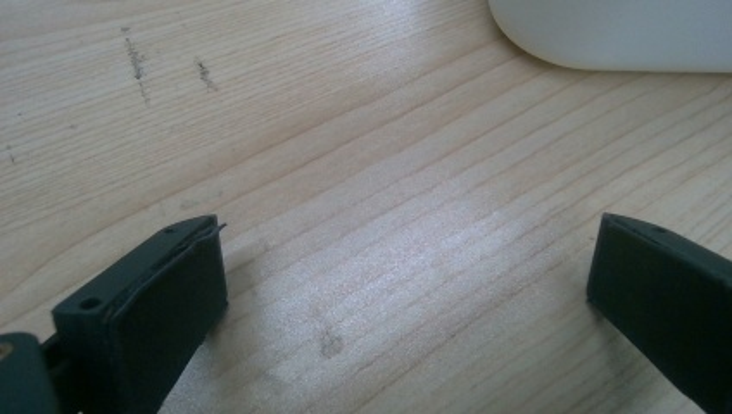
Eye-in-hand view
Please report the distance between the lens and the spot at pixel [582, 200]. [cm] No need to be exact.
11
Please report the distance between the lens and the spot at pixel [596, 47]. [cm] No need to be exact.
14
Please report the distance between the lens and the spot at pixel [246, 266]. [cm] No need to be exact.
10
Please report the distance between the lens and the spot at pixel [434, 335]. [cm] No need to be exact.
9
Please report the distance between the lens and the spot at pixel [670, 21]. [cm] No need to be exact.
14
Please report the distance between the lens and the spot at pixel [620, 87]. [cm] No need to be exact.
13
